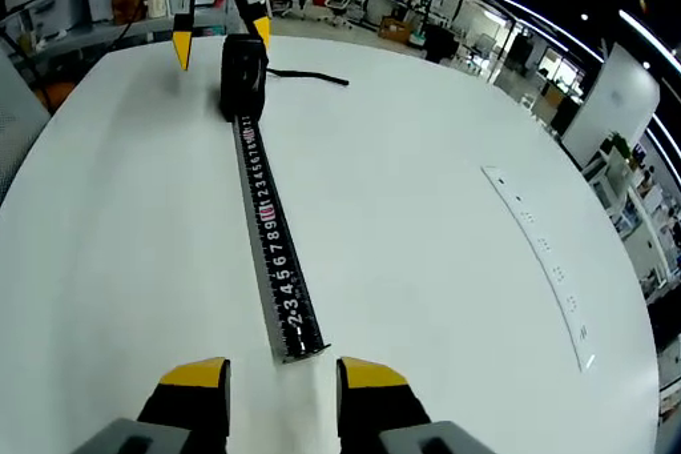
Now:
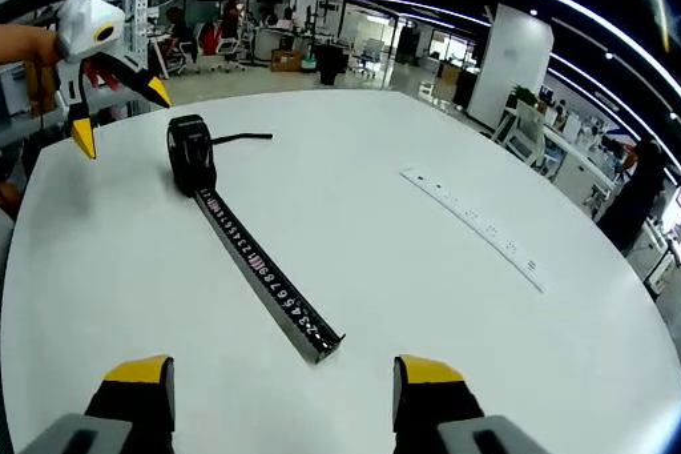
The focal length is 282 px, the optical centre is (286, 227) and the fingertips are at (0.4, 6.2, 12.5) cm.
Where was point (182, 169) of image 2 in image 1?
[229, 89]
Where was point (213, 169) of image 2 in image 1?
[262, 96]
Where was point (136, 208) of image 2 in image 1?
[171, 123]
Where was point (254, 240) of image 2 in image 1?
[273, 185]
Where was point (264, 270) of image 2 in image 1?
[271, 224]
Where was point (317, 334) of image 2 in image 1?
[299, 328]
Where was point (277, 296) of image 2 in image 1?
[272, 261]
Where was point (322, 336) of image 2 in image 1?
[303, 333]
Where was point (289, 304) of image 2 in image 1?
[282, 276]
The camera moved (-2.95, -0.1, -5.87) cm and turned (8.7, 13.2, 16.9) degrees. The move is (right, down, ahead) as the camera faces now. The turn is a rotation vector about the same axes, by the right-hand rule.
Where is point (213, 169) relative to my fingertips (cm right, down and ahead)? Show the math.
Match in image 1: (262, 96)
Lens distortion: small
With the camera's turn undone = (262, 96) rotated by (-8.7, -13.2, -16.9) degrees = (166, 160)
Disparity in x = 166 - 213 = -47 px
Pixels from centre = 166 - 286 = -120 px
Depth = (focal length * move right - pixels from centre * move ahead) / disparity = (282 * (-2.95) - (-120) * (-5.87)) / (-47) = (-831.9 - 704.4) / (-47) = -1536.3 / (-47) = 32.7 cm
Right of the camera ~ -8.9 cm
Down from the camera ~ -6.9 cm
Offset = (right, down, depth) - fingertips = (-8.9, -6.9, 32.7) - (0.4, 6.2, 12.5) = (-9.3, -13.1, 20.2) cm
Between the fingers? no
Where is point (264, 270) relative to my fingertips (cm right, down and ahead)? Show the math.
Match in image 1: (271, 224)
Lens distortion: small
With the camera's turn undone = (271, 224) rotated by (-8.7, -13.2, -16.9) degrees = (210, 282)
Disparity in x = 210 - 264 = -54 px
Pixels from centre = 210 - 286 = -76 px
Depth = (focal length * move right - pixels from centre * move ahead) / disparity = (282 * (-2.95) - (-76) * (-5.87)) / (-54) = (-831.9 - 446.12) / (-54) = -1278.02 / (-54) = 23.7 cm
Right of the camera = (x - centre x) * depth / focal length = (264 - 286) * 23.7 / 282 = -1.8 cm
Down from the camera = (y - centre y) * depth / focal length = (270 - 227) * 23.7 / 282 = 3.6 cm
Offset = (right, down, depth) - fingertips = (-1.8, 3.6, 23.7) - (0.4, 6.2, 12.5) = (-2.2, -2.6, 11.2) cm
Between the fingers? no
